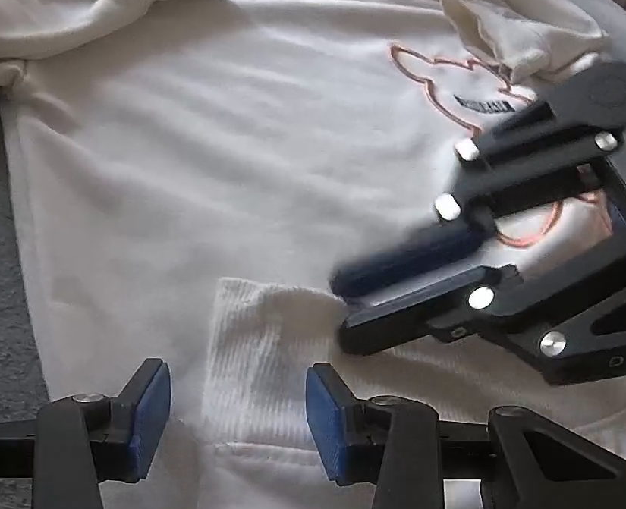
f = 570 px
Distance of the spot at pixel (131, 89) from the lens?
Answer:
Around 24.0 centimeters.
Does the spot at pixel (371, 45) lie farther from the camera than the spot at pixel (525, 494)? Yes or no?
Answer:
yes
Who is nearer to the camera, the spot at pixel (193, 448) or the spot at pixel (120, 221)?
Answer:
The spot at pixel (193, 448) is closest.
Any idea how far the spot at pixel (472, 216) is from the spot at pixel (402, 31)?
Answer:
Just about 23.0 centimeters.
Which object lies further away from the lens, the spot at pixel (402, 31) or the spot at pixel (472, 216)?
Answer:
It's the spot at pixel (402, 31).
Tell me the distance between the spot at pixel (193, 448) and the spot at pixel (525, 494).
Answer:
Roughly 11.0 centimeters.
